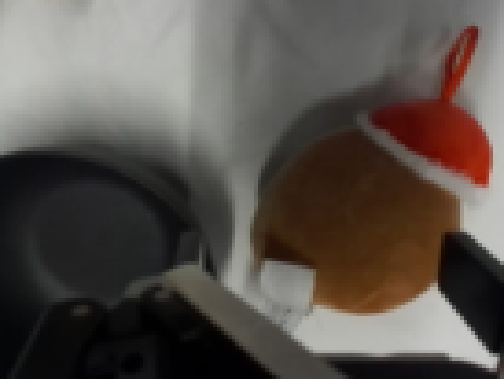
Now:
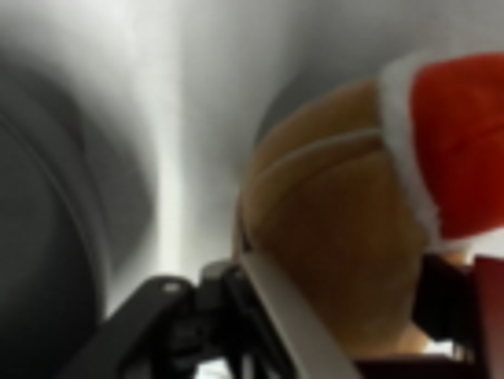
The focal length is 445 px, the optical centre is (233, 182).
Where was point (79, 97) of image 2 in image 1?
[187, 185]
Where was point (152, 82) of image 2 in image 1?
[232, 178]
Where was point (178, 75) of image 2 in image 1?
[248, 174]
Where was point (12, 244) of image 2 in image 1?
[135, 271]
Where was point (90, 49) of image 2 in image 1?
[197, 159]
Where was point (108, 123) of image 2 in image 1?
[204, 200]
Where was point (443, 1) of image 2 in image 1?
hidden
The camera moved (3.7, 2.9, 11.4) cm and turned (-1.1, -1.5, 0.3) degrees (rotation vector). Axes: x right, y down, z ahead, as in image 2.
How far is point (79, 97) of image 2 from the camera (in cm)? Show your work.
Same point in image 1: (187, 185)
Lens distortion: small
Corrected for the turn = (187, 185) rotated by (1.1, 1.5, -0.3) degrees = (199, 177)
Parallax in x = 199 - 79 = 120 px
Pixels from centre = 199 - 233 = -34 px
Depth = (focal length * move right - pixels from centre * move ahead) / parallax = (445 * 3.7 - (-34) * 11.4) / 120 = (1646.5 - (-387.6)) / 120 = 2034.1 / 120 = 17.0 cm
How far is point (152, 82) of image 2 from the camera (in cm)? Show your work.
Same point in image 1: (232, 178)
Lens distortion: small
Corrected for the turn = (232, 178) rotated by (1.1, 1.5, -0.3) degrees = (244, 169)
Parallax in x = 244 - 152 = 92 px
Pixels from centre = 244 - 233 = 11 px
Depth = (focal length * move right - pixels from centre * move ahead) / parallax = (445 * 3.7 - 11 * 11.4) / 92 = (1646.5 - 125.4) / 92 = 1521.1 / 92 = 16.5 cm
